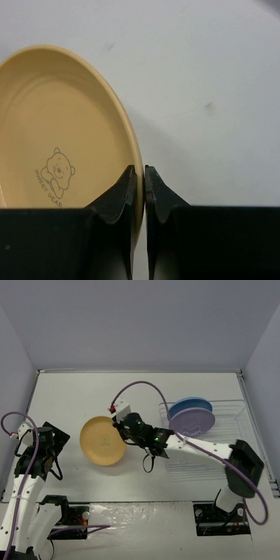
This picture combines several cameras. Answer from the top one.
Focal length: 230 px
(1) Range to the plate near (43, 133)?
Solution: 190 mm
(2) distance camera the spot at (187, 13)
Solution: 424 mm
(3) Need depth of the spot at (254, 75) from the camera.
Solution: 396 mm
(4) Is it the spot at (45, 145) or the spot at (174, 202) that's farther from the camera?
Solution: The spot at (45, 145)
(5) Where along the depth axis is the spot at (9, 75), counting from the camera?
Solution: 195 mm
(6) Give the 3D distance separating the plate near (43, 133) and the spot at (187, 13).
Solution: 369 mm
